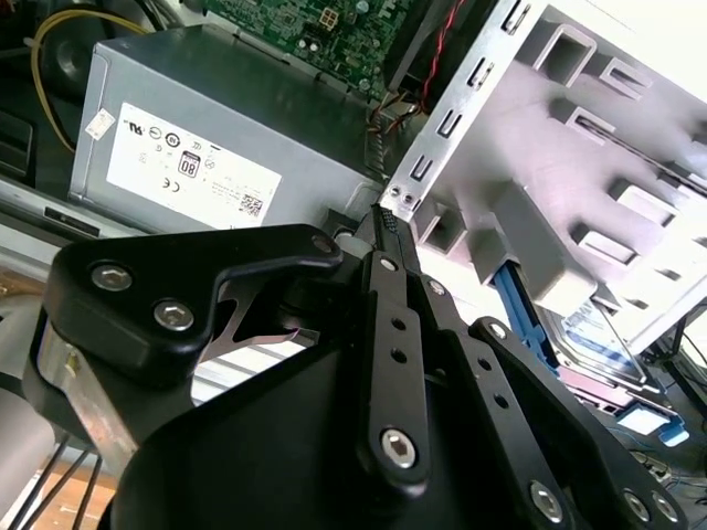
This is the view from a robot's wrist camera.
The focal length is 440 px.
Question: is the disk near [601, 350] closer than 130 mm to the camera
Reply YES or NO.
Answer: NO

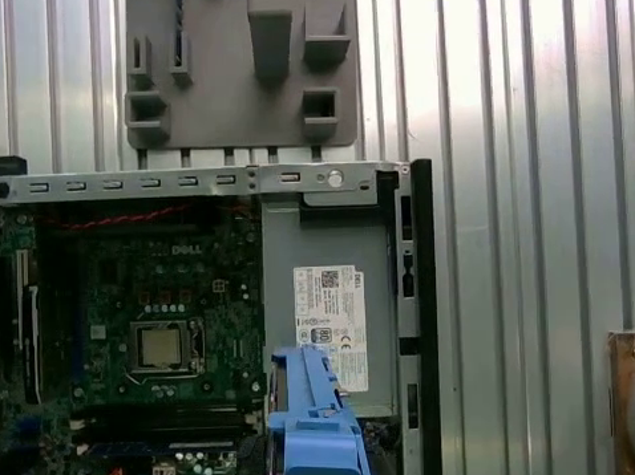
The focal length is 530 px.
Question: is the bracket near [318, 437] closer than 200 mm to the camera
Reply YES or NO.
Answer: YES

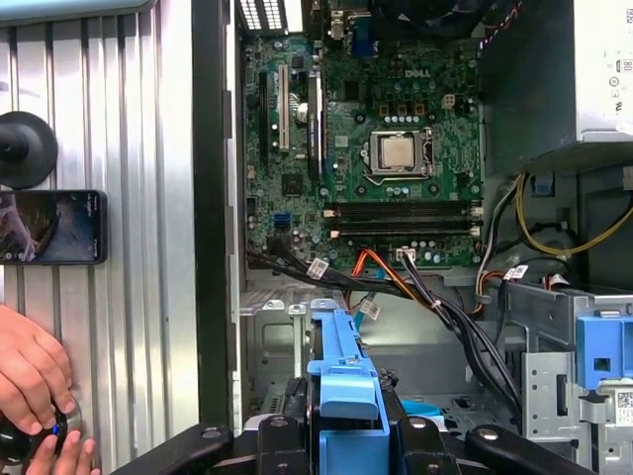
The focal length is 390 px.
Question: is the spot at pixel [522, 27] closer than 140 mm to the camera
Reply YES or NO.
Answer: NO

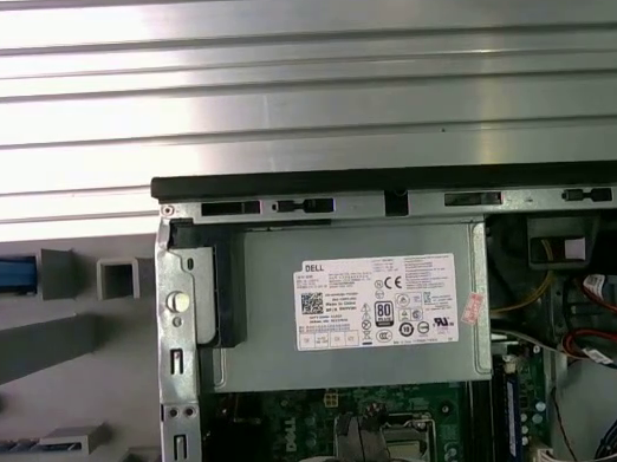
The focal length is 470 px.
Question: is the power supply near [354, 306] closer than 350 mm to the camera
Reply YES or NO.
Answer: YES

